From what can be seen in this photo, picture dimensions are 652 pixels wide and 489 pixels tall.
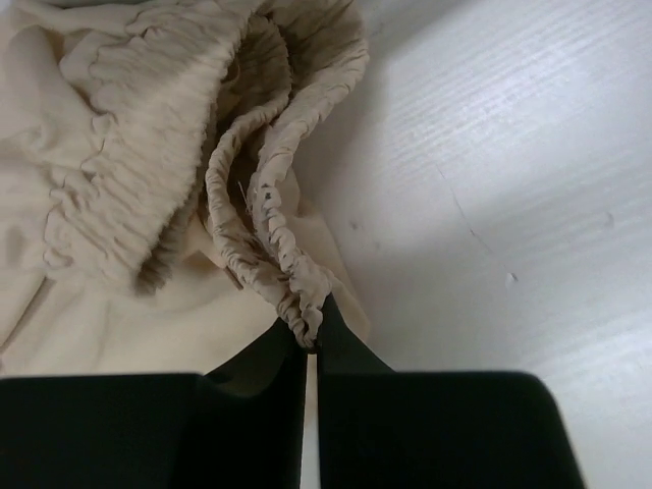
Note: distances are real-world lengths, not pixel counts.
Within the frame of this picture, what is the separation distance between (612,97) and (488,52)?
0.147ft

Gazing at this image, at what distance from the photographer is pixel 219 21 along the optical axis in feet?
0.411

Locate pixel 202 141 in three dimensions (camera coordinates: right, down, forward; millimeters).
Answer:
(-41, -35, 132)

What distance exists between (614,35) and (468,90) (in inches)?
1.90

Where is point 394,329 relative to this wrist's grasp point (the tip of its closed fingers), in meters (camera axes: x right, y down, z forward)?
(0.034, 0.016, 0.024)

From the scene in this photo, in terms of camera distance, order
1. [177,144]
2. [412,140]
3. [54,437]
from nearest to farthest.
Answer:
[54,437] < [177,144] < [412,140]

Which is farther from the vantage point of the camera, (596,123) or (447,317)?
(447,317)

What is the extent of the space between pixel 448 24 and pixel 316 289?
112mm

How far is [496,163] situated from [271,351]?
113 mm

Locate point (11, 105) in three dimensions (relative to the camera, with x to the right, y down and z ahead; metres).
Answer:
(-0.106, -0.048, 0.133)

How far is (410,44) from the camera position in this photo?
156 mm

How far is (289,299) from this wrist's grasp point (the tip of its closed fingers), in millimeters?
25

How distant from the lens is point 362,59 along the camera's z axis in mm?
146

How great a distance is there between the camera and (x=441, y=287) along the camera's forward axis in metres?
0.164

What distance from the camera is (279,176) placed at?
0.137 meters

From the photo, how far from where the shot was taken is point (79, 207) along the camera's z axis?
13.8cm

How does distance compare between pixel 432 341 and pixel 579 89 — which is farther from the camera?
pixel 432 341

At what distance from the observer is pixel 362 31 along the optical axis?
0.149 metres

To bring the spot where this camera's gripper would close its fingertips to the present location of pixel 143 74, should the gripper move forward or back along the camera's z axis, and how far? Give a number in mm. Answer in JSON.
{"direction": "back", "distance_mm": 22}

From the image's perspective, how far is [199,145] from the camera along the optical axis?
0.132 m

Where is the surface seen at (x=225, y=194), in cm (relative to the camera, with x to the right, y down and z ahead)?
(-3.6, -1.9, 14.1)

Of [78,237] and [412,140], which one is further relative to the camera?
[412,140]

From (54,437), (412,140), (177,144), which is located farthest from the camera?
(412,140)

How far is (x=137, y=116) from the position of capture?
0.423 ft

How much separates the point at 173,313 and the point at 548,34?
198 mm

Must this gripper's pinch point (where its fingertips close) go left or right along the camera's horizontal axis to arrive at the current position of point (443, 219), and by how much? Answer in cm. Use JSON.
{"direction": "right", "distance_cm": 5.1}

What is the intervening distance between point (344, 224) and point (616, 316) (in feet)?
0.356
